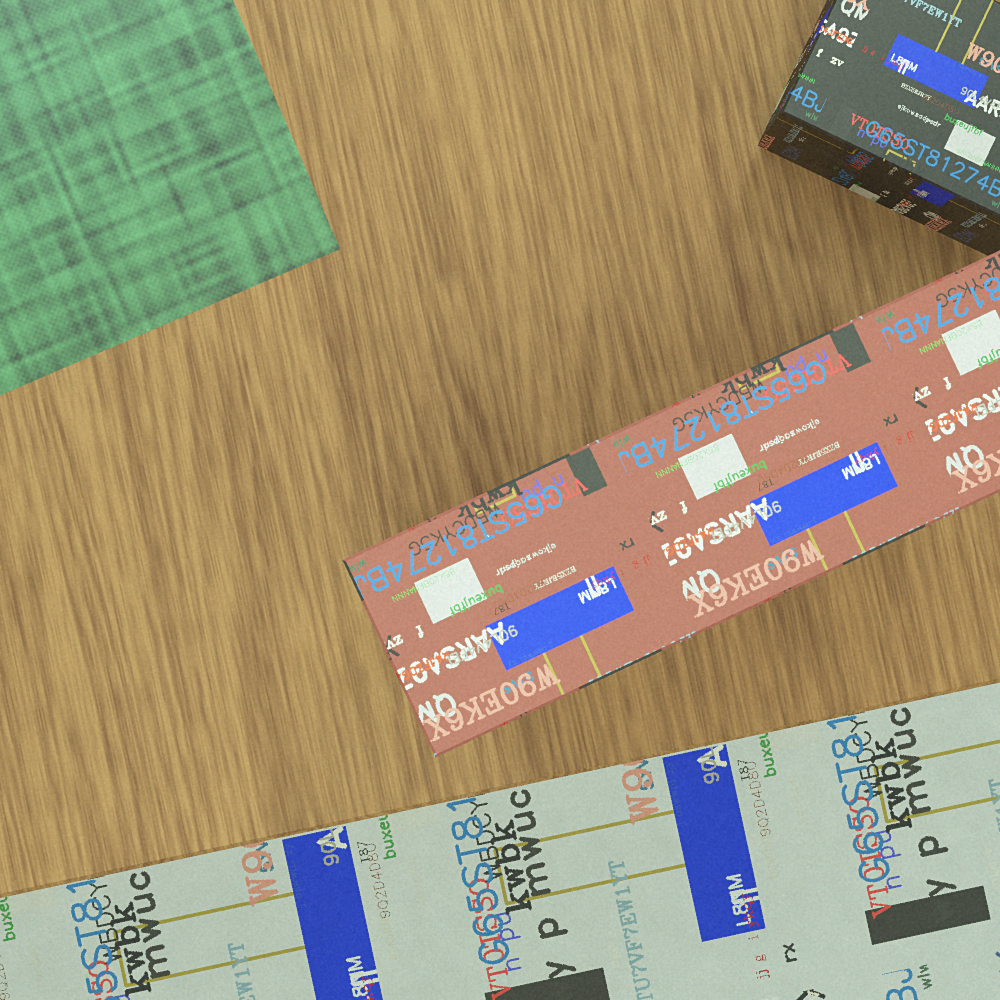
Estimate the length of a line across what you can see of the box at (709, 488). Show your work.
Real size ≈ 5.7 cm
Opposite edges: (670, 405), (763, 602)
Apparent size = sqrt((763 - 670)^2 + (602 - 405)^2) = 218 px
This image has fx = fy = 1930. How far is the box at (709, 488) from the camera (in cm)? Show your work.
Depth = focal length * real size / apparent size = 1930 * 5.7 / 218 = 50.5 cm
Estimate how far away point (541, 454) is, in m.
0.766
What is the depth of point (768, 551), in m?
0.505
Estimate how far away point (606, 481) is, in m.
0.505
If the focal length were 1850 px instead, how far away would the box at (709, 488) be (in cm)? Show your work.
Depth = focal length * real size / apparent size = 1850 * 5.7 / 218 = 48.4 cm
